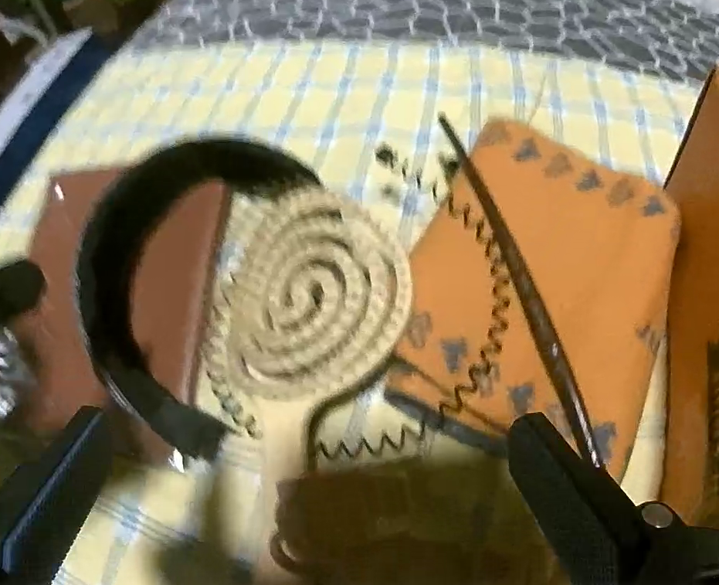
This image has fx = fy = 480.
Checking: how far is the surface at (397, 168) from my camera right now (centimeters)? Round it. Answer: 25cm
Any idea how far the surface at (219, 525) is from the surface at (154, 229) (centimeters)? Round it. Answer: 16cm
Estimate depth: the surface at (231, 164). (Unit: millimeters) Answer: 230mm
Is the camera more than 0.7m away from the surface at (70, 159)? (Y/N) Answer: N
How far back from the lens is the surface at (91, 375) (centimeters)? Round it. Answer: 20cm
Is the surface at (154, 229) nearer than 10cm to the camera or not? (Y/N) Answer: N
